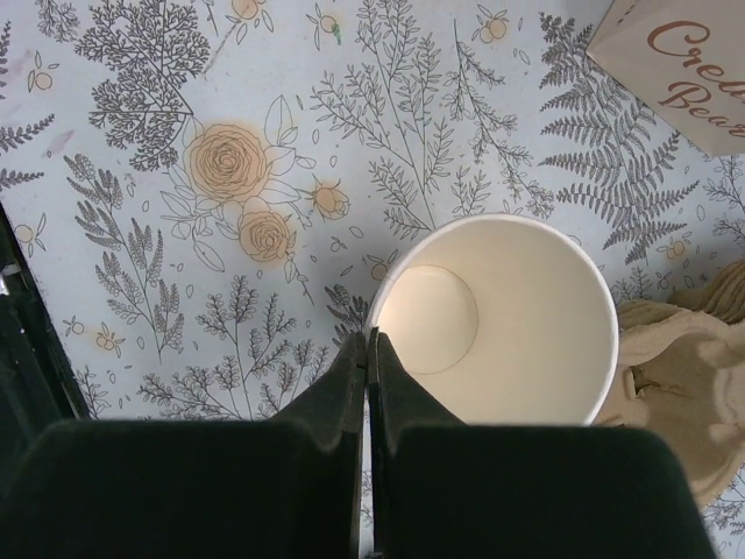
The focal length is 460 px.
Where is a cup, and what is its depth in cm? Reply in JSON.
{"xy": [495, 311], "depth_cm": 20.0}
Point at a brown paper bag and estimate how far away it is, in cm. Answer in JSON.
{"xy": [673, 51], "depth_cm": 22.7}
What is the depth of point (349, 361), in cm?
11.4
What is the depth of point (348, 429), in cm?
7.5
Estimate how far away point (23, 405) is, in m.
0.232
